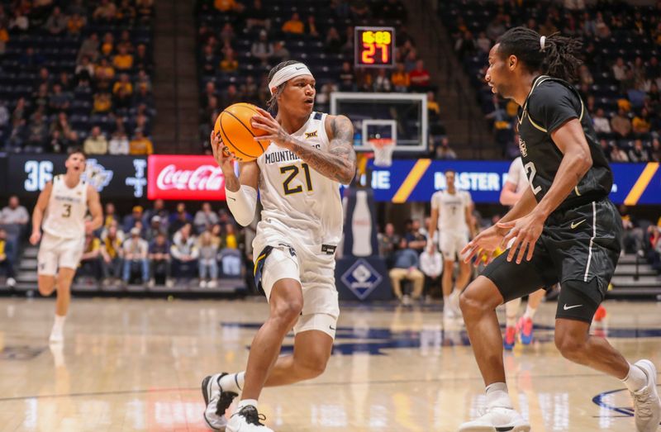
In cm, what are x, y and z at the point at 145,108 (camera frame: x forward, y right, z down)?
(1878, -384, -224)

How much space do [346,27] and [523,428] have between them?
18364mm

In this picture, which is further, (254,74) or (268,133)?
(254,74)

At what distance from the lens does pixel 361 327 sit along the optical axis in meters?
11.1

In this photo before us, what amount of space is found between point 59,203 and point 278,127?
5.83 meters

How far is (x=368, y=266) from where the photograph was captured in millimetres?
15477

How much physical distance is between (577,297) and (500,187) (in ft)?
43.7

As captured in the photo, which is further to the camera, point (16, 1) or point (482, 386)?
point (16, 1)

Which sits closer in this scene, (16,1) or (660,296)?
(660,296)

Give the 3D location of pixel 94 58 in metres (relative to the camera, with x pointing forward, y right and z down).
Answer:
(19.56, -5.12, -3.42)

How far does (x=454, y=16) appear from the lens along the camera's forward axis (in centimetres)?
2284

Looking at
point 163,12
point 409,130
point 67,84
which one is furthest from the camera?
point 163,12

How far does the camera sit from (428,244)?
49.0 feet

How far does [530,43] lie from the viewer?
445cm

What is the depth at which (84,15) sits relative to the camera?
20875 mm

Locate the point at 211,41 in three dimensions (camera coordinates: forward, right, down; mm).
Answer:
(20562, -2703, -3974)

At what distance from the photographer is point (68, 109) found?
18.4m

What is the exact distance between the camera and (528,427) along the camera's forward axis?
414 cm

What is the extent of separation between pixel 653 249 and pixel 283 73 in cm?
1443

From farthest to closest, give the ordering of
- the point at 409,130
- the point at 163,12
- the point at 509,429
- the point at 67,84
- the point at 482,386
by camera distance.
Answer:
the point at 163,12
the point at 67,84
the point at 409,130
the point at 482,386
the point at 509,429

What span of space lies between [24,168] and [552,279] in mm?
13897

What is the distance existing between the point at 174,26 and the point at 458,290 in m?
12.6

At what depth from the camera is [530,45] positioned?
445cm
